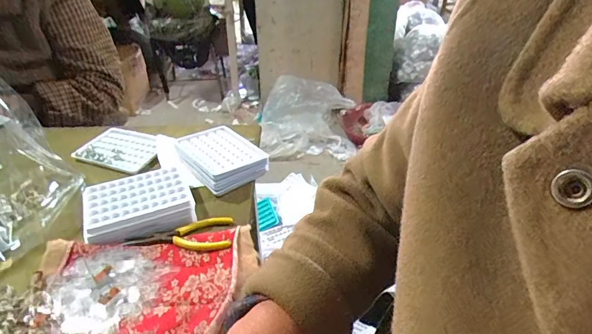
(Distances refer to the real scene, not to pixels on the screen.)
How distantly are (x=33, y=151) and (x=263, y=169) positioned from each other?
0.315 metres

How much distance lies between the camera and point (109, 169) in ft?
1.954

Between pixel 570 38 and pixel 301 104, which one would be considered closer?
pixel 570 38

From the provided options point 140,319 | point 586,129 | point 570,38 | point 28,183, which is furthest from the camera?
point 28,183

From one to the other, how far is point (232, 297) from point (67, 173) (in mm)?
361

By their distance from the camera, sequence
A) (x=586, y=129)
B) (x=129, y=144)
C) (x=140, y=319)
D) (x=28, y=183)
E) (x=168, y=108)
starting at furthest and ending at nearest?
1. (x=168, y=108)
2. (x=129, y=144)
3. (x=28, y=183)
4. (x=140, y=319)
5. (x=586, y=129)

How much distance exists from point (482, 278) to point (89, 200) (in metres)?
0.464

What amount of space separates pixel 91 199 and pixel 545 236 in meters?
0.498

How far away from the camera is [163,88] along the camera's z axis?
244.8cm

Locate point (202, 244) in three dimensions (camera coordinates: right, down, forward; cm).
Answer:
(-10.8, 8.9, 44.7)

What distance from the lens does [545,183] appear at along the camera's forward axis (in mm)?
116

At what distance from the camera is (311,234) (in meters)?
0.316

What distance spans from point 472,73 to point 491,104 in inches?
0.73

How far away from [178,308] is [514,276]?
31.8 centimetres

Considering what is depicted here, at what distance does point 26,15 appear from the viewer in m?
0.731

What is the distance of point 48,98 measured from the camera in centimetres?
78.5

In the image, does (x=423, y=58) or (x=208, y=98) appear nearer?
(x=423, y=58)

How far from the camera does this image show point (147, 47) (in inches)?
99.49

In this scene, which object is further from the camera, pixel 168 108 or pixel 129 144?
pixel 168 108

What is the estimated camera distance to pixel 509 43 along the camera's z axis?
0.606ft

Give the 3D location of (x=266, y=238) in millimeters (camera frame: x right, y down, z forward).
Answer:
(-74, 180, 972)

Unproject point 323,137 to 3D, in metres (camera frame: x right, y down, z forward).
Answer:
(0.144, -0.153, 2.014)

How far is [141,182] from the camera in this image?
20.20 inches
